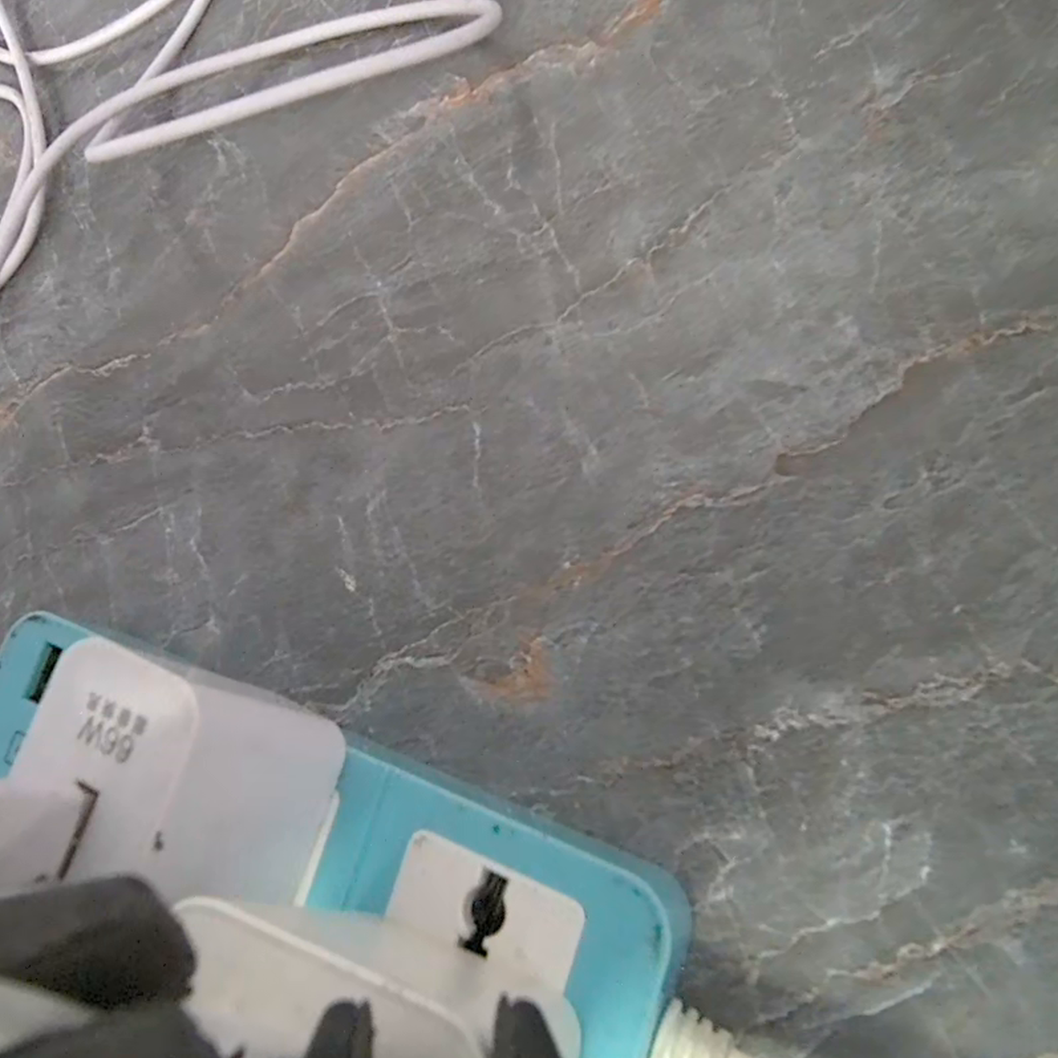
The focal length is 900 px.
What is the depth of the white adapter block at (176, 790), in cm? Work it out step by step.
Physical size ≈ 5.0 cm
Edge pixels: (24, 741), (319, 836)
Size in pixels = √((319 − 24)² + (836 − 741)²) = 310 px
Depth = focal length × physical size / size in pixels = 900 × 5.0 / 310 = 14.5 cm
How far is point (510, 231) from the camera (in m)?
0.224
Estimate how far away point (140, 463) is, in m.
0.247
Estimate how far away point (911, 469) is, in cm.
17.7
